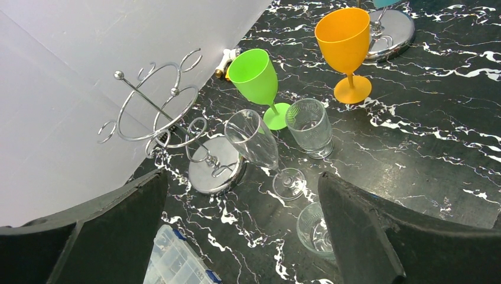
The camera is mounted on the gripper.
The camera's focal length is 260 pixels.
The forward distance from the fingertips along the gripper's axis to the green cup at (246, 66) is 35.6 centimeters.
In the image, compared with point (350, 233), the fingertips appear higher.
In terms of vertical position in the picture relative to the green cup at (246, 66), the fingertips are further down.
